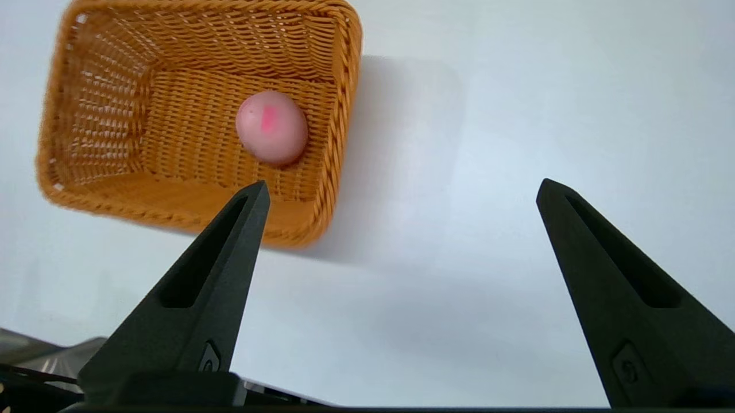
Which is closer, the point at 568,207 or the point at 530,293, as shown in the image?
the point at 568,207

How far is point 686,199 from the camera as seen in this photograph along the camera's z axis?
305 millimetres

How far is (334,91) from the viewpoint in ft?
1.219

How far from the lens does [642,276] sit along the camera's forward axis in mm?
86

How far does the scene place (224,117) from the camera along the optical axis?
394 mm

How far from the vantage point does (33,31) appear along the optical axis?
19.31 inches

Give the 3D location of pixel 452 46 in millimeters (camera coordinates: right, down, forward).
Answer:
(83, -160, 363)

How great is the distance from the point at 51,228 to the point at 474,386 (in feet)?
1.697

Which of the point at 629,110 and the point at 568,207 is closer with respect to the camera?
the point at 568,207

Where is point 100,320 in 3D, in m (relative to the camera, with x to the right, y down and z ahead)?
(-0.309, 0.128, 0.423)

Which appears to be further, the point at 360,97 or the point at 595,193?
the point at 360,97

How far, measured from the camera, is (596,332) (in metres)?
0.094

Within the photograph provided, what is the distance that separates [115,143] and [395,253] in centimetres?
31.3

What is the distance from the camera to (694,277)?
29.9 centimetres

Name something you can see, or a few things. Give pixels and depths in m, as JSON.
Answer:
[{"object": "basket", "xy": [338, 115], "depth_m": 0.300}, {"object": "peach", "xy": [270, 127], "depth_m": 0.334}]

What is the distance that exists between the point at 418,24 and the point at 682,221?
296 millimetres

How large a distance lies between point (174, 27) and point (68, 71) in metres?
0.102

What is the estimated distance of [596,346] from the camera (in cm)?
9.4
